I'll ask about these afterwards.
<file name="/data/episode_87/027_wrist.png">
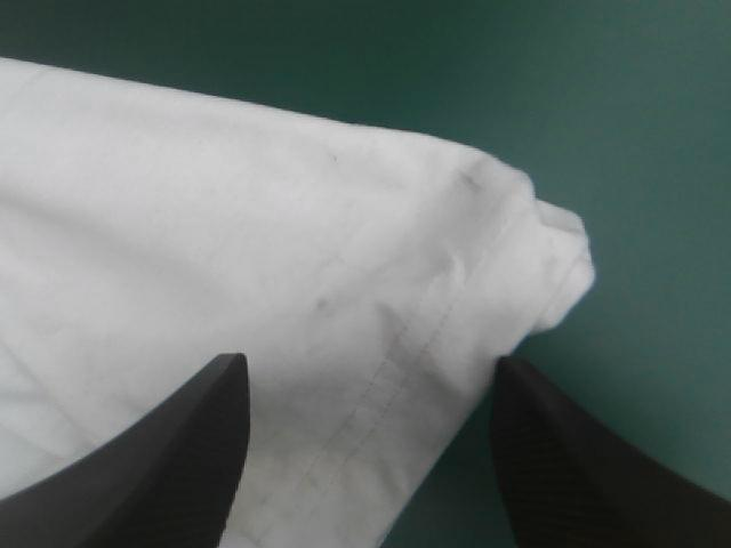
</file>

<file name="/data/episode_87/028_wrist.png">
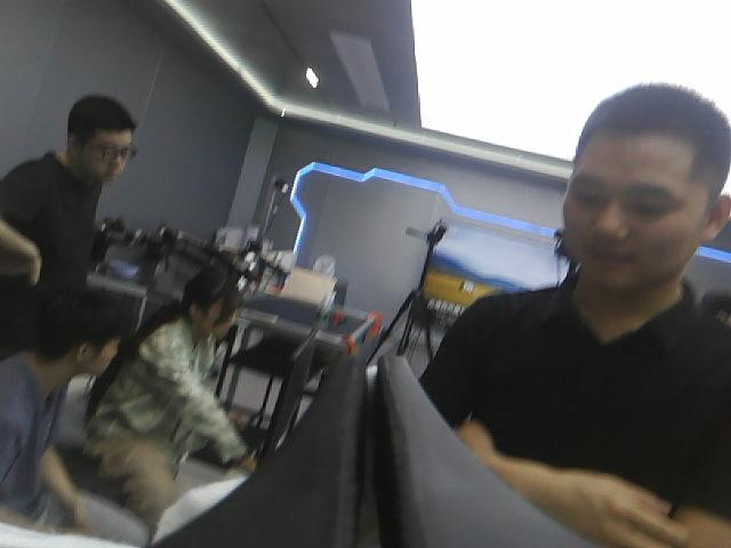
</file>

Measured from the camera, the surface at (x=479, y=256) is 397.1 centimeters away.
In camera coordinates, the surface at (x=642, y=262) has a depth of 56.1 centimeters.
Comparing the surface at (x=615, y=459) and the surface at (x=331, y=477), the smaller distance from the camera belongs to the surface at (x=331, y=477).
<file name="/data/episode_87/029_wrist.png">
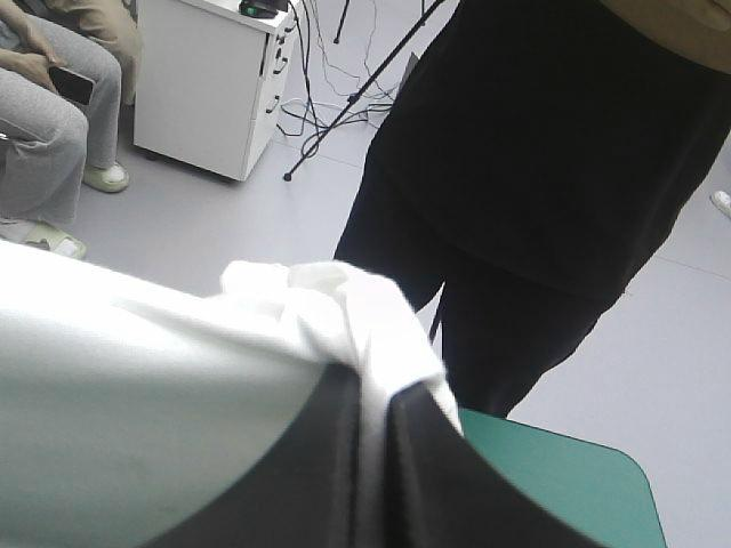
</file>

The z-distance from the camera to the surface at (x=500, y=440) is 55.9 centimeters.
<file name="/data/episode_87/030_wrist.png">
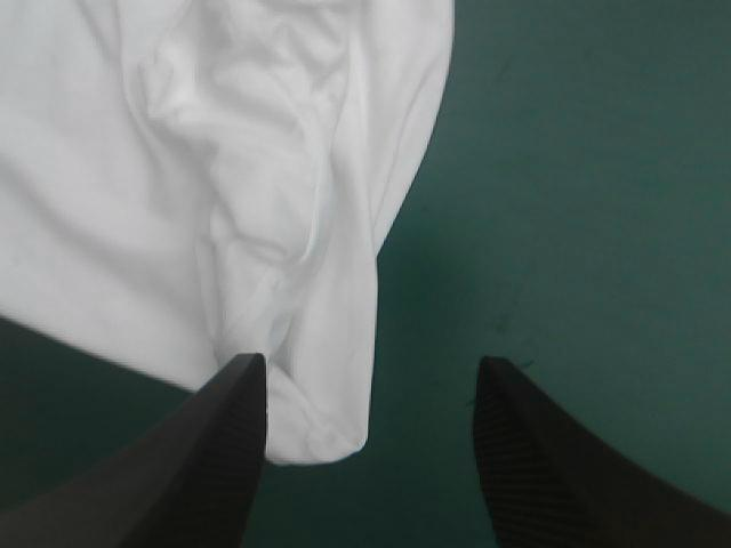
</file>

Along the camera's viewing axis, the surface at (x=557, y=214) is 26.8 centimeters out.
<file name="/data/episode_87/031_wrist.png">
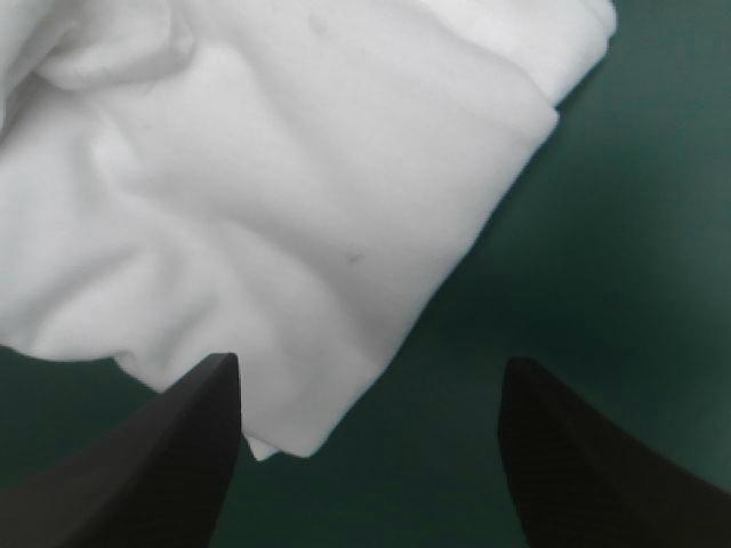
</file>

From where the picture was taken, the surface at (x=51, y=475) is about 7.4 centimeters away.
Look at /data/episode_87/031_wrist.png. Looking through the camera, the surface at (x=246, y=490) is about 19.6 centimeters away.
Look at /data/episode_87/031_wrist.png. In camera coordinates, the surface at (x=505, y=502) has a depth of 16.2 centimeters.
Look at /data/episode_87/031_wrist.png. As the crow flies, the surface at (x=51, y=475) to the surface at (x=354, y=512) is 12.5 centimeters.
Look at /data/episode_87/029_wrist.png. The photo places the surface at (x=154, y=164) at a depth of 173.8 centimeters.
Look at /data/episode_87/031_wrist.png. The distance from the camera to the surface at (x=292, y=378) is 17.3 centimeters.
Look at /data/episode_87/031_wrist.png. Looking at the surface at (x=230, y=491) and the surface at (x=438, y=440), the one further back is the surface at (x=230, y=491).
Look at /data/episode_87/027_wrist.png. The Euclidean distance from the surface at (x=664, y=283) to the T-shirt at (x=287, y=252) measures 9.6 centimeters.
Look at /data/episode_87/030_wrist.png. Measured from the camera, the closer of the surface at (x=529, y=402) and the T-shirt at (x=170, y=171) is the surface at (x=529, y=402).
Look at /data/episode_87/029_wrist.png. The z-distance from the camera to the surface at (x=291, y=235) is 168.2 centimeters.
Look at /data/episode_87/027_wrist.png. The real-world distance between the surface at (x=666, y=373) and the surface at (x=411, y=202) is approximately 7.6 centimeters.
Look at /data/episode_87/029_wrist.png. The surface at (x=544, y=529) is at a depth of 6.3 centimeters.
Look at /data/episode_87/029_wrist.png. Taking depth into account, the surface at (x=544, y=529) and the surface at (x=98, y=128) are 164.8 centimeters apart.
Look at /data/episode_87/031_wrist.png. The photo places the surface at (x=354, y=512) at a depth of 18.1 centimeters.
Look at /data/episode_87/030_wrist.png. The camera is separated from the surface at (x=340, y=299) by 26.6 centimeters.
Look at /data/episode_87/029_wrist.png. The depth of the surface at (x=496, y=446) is 55.3 centimeters.
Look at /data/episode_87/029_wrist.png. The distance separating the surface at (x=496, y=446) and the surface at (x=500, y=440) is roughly 1.0 centimeters.
